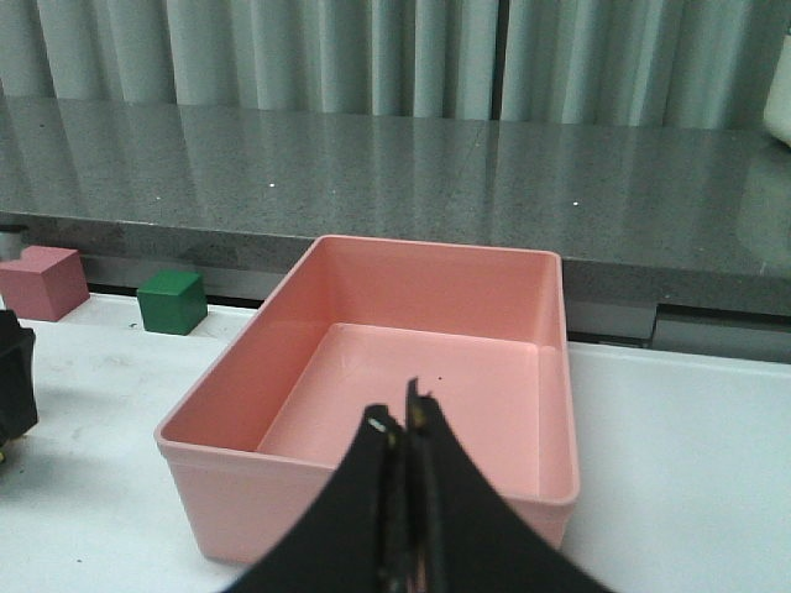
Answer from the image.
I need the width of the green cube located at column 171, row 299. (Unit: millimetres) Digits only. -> 66
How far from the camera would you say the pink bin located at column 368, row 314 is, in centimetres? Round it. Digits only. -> 64
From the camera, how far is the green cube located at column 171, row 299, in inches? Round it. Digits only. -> 24
